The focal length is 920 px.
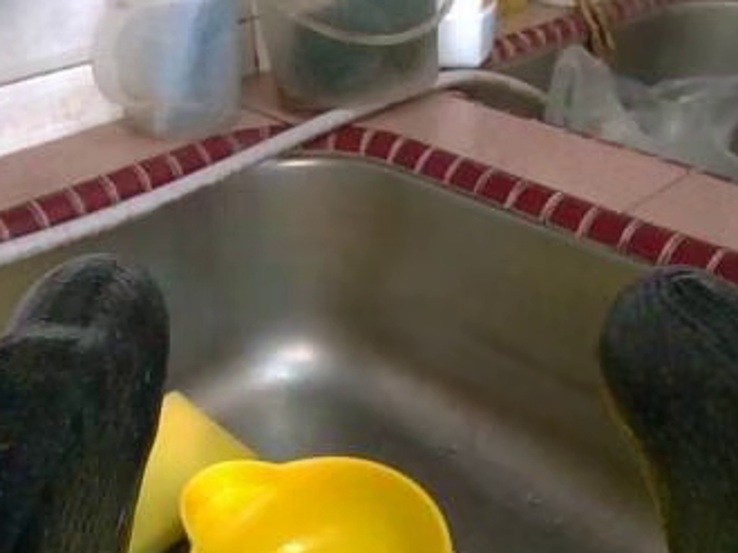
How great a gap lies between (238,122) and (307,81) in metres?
0.05

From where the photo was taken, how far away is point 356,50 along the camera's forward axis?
0.48 metres

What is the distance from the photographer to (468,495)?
473mm

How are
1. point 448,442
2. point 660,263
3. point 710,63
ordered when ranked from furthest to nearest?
point 710,63
point 448,442
point 660,263

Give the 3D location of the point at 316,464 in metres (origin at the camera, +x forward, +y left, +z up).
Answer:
(0.408, 0.024, -0.084)

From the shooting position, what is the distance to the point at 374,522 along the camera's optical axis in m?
0.40

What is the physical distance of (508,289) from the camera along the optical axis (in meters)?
0.45

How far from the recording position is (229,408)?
515 millimetres

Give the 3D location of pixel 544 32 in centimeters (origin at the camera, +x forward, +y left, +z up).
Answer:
(66.9, -13.0, 18.1)

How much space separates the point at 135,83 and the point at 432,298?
0.641 ft

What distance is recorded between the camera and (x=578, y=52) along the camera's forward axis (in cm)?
63.2

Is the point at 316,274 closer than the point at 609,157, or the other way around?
the point at 609,157

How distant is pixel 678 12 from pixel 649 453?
756 mm

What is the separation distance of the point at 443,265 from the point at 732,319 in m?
0.39

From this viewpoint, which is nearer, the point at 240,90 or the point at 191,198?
the point at 191,198

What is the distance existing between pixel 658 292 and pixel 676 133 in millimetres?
676

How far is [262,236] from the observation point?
0.49 metres

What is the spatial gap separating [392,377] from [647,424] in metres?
0.43

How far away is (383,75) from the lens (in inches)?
19.58

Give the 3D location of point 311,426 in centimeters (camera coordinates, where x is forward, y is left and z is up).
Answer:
(51.6, 3.3, -8.5)

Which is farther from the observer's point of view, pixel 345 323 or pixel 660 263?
pixel 345 323

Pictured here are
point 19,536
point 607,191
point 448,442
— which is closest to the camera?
point 19,536

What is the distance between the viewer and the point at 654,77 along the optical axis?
0.77m
